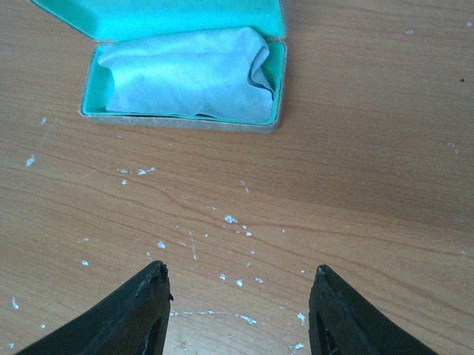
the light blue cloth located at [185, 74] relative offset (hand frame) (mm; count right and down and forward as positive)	-43, -40, 161
